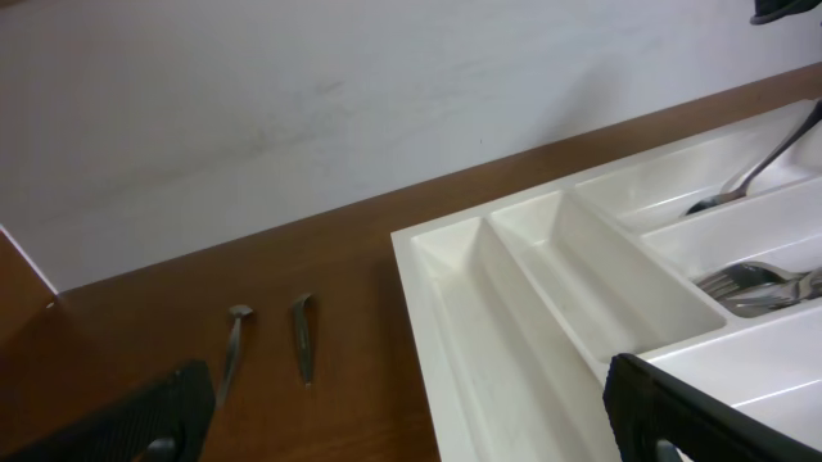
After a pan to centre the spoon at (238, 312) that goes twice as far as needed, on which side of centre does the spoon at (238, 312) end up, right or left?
right
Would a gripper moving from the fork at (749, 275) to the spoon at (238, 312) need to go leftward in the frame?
yes
